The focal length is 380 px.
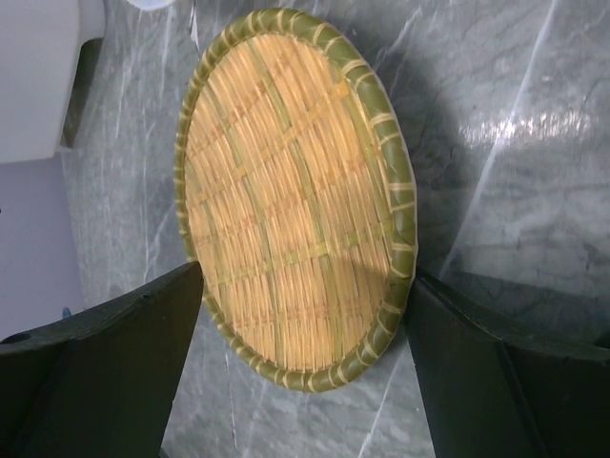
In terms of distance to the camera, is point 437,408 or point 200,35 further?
point 200,35

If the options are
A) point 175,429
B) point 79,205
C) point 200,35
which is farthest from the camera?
point 79,205

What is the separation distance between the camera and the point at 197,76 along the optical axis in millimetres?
204

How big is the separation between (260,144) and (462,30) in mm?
106

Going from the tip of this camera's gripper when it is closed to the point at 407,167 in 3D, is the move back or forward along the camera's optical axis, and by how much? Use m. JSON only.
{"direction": "back", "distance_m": 0.030}

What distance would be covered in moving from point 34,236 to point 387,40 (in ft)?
2.284

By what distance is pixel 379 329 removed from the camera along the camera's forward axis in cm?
13.5

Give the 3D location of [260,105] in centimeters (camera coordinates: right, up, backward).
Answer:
(-2.5, 6.0, -18.4)

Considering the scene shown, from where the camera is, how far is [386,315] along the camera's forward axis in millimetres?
133

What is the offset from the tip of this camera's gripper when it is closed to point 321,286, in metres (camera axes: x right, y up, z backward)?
(0.010, -0.009, -0.022)

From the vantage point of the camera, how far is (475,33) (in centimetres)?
11.9

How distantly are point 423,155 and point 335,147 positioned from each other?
1.35 inches

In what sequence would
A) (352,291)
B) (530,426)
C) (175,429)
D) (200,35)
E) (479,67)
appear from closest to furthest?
(530,426), (479,67), (352,291), (200,35), (175,429)

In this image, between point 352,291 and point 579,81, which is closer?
point 579,81

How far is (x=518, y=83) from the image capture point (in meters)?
0.112

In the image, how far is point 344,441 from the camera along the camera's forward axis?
7.72 inches

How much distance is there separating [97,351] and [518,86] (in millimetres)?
133

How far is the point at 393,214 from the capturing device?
12.6cm

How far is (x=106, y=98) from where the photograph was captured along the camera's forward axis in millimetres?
400

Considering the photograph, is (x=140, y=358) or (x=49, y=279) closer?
(x=140, y=358)

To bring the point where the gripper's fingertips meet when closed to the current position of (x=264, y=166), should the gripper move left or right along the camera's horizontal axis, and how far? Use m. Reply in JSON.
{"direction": "left", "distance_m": 0.019}

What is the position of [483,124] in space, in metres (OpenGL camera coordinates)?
(0.056, 0.033, -0.121)

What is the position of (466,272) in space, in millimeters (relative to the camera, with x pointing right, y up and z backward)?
(55, -16, -133)

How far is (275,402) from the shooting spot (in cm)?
24.0

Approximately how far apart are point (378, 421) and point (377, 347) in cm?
6.0

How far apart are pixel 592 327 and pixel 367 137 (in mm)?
91

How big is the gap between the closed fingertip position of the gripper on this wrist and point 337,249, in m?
0.022
